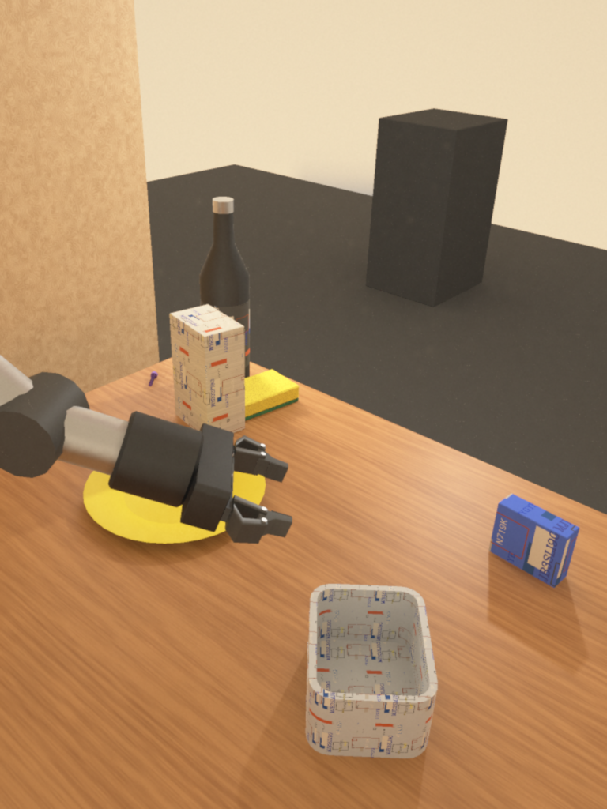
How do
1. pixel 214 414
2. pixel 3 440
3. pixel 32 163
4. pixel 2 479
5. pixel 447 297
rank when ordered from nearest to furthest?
pixel 3 440 < pixel 2 479 < pixel 214 414 < pixel 32 163 < pixel 447 297

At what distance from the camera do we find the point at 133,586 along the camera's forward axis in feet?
2.645

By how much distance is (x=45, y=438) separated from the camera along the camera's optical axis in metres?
0.580

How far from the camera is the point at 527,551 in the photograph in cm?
83.4

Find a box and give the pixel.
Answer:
(533, 539)

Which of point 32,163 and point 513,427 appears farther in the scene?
point 513,427

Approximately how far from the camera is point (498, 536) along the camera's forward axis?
2.814 ft

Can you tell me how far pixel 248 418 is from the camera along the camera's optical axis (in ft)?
3.663

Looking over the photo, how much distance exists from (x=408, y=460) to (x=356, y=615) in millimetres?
347

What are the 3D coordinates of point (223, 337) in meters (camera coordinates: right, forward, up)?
(-0.108, 0.999, 0.090)

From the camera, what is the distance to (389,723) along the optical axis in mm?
615

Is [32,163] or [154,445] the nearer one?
[154,445]

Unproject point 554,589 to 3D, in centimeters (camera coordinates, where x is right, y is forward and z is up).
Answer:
(27.9, 82.4, -20.6)

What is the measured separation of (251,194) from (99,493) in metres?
5.349

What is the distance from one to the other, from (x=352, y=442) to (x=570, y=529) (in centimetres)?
35.7

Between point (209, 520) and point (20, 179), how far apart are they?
0.768 metres

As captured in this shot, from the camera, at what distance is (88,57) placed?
1.147 meters

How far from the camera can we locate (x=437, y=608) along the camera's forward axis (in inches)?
31.20
